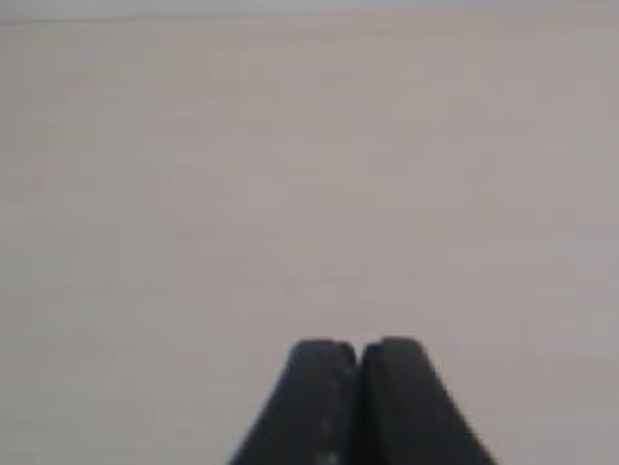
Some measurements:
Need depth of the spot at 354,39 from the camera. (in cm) 65.9
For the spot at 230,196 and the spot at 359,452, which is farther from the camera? spot at 230,196
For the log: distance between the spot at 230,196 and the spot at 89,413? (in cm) 14.4
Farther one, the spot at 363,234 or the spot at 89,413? spot at 363,234
